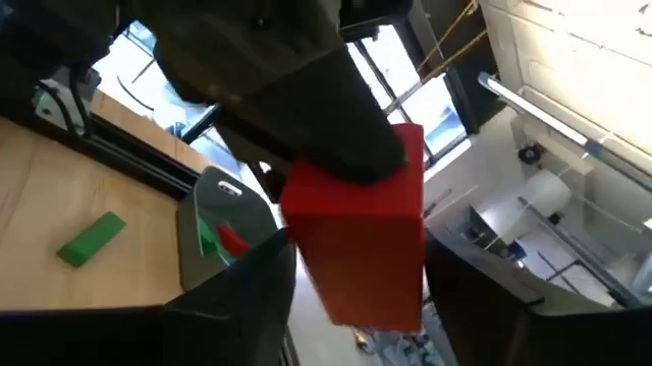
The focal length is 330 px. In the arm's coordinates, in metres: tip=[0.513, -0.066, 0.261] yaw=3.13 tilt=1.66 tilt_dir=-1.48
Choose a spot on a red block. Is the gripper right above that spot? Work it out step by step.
Red block: at (368, 229)
Where the gripper would land: (321, 274)
Error right in the picture: about -0.010 m (as if seen from straight overhead; perspective puts the point's pixel right of the landing spot)
Error up in the picture: about -0.024 m (as if seen from straight overhead; perspective puts the point's pixel above the landing spot)
Picture right, in the arm's axes = (cos(yaw), sin(yaw)) = (cos(3.13), sin(3.13)) = (-1.000, 0.012)
Picture up, in the arm's axes = (-sin(yaw), cos(yaw)) = (-0.012, -1.000)
Move = error right * picture right + error up * picture up = -0.010 * (-1.000, 0.012) + (-0.024) * (-0.012, -1.000) = (0.010, 0.024) m
Goal = tip + move = (0.513, -0.066) + (0.010, 0.024) = (0.523, -0.042) m
Distance to move = sqrt(0.010^2 + 0.024^2) = 0.026 m
Lined up (within 0.02 m)? 0.026 >= 0.02, so no
